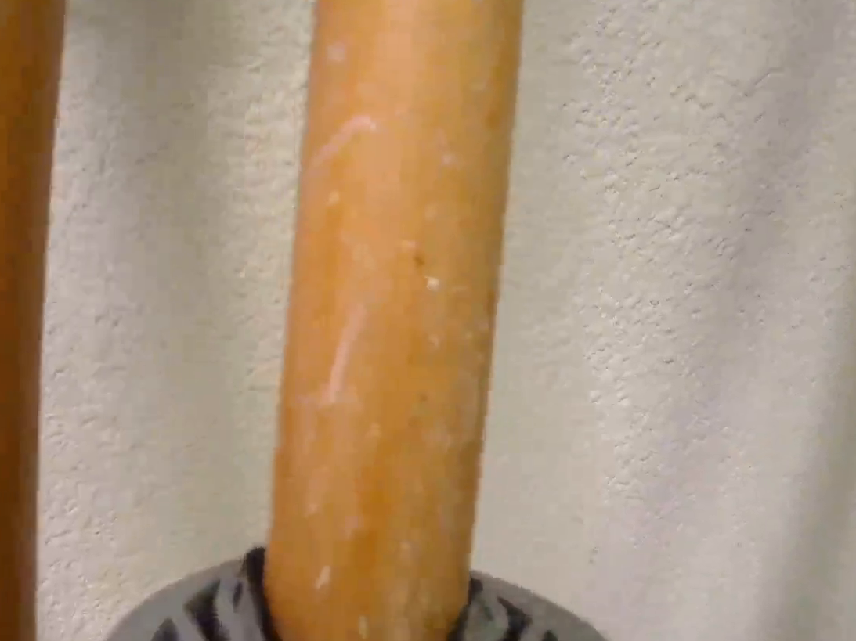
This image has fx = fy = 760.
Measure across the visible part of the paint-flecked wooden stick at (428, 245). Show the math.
Physical size ≈ 2.8 cm
Edge pixels: (297, 233), (500, 252)
Size in the image = √((500 - 297)² + (252 - 233)²) = 204 px
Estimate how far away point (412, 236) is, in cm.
9.8
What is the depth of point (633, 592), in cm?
31.6
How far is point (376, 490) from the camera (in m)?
0.100
